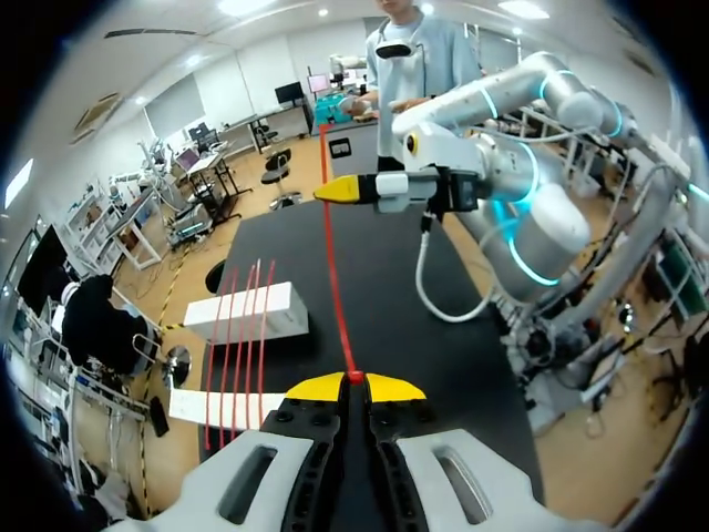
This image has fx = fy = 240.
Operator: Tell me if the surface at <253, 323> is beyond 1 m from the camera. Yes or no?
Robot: No.
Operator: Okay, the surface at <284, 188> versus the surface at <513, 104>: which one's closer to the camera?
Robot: surface at <513, 104>
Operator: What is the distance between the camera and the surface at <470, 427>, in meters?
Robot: 0.318
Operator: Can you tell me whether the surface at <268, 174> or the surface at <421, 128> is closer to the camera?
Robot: surface at <421, 128>
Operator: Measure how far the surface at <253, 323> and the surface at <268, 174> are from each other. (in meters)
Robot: 2.093
